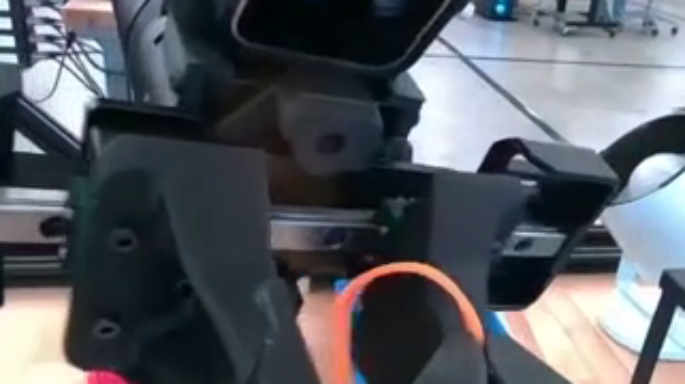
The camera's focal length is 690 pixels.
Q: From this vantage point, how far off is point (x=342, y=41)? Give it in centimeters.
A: ~16 centimeters
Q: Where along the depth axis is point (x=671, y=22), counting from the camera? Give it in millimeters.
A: ~5355 millimeters
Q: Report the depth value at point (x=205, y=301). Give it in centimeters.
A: ~13 centimeters
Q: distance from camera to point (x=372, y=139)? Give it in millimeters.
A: ~169 millimeters
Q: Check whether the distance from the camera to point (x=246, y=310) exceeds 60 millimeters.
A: yes
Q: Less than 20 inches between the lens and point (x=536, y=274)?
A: yes
